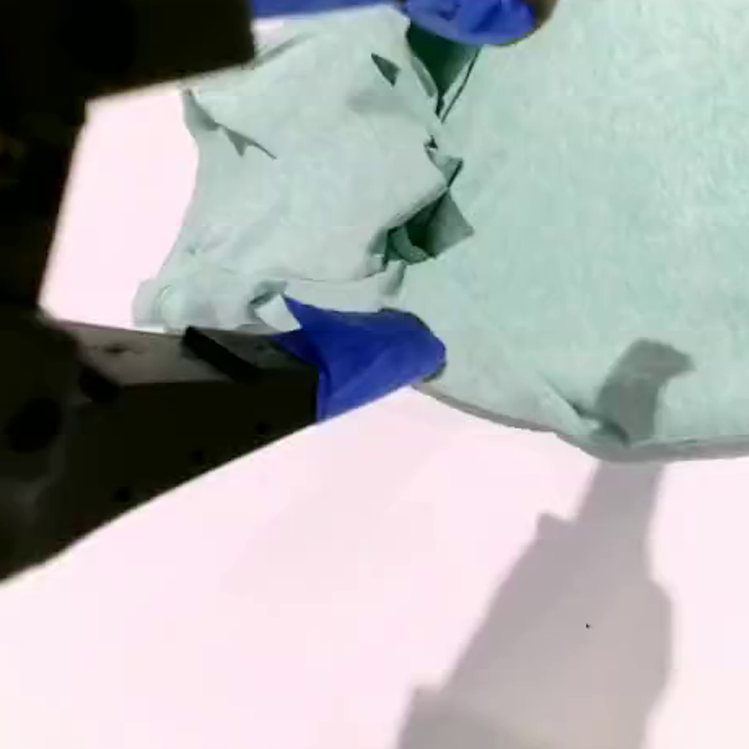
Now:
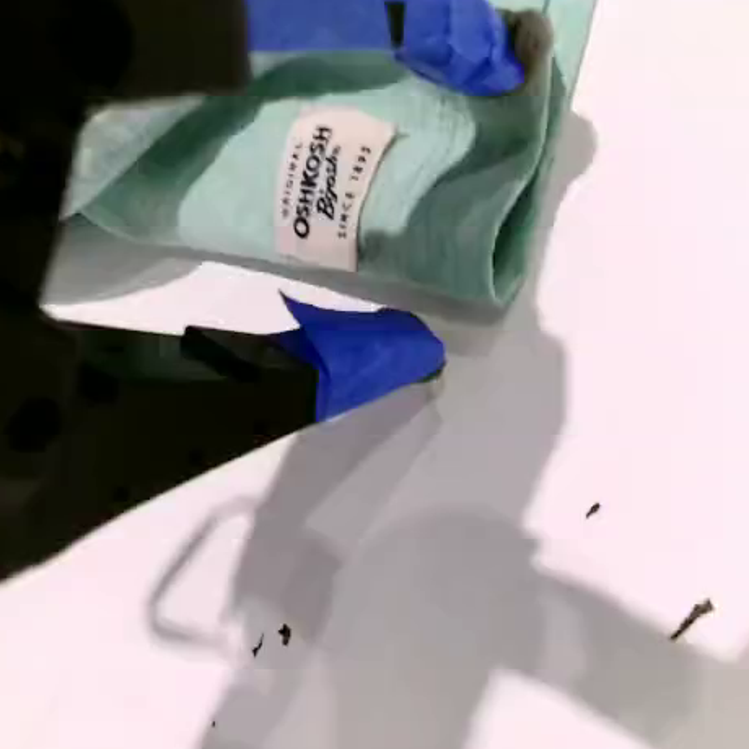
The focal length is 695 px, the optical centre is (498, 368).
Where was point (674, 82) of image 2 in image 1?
out of view
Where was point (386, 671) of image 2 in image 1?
out of view
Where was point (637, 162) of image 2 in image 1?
out of view
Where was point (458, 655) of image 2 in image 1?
out of view
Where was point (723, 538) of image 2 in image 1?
out of view
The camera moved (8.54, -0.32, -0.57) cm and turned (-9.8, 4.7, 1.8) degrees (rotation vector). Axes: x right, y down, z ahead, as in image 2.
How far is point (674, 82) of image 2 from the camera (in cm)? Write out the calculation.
Match in image 1: out of view, so can't triangulate
Depth: about 10.5 cm
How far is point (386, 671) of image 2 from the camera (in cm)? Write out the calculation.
Match in image 1: out of view, so can't triangulate
Depth: about 11.4 cm
